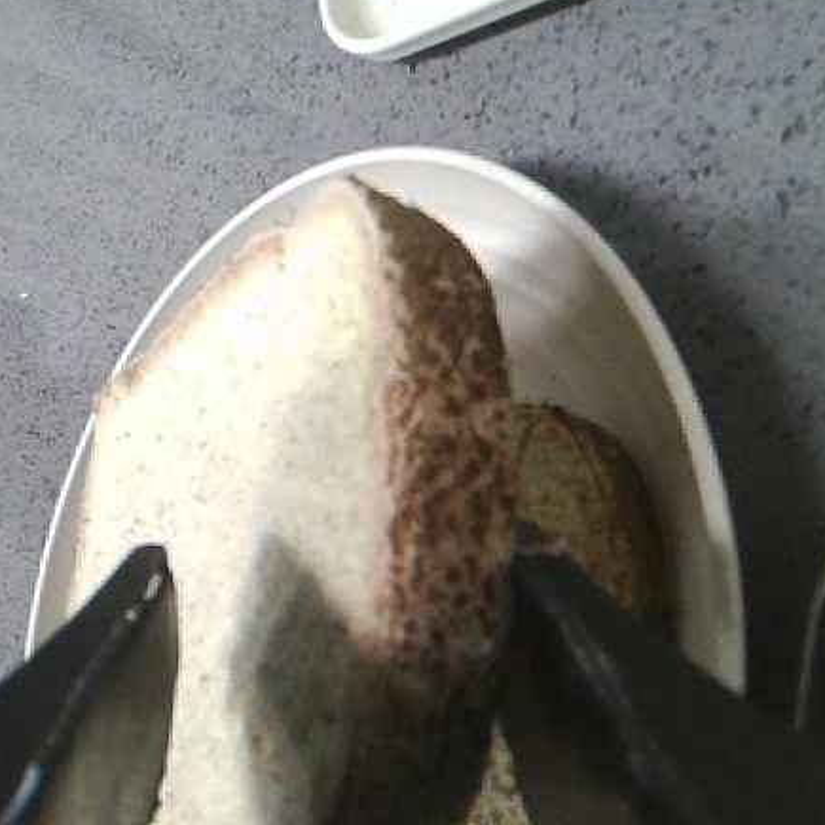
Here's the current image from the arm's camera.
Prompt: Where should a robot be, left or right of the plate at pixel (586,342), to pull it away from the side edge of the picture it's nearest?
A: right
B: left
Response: B: left

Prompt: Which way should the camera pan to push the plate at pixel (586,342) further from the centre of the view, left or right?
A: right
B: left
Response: B: left

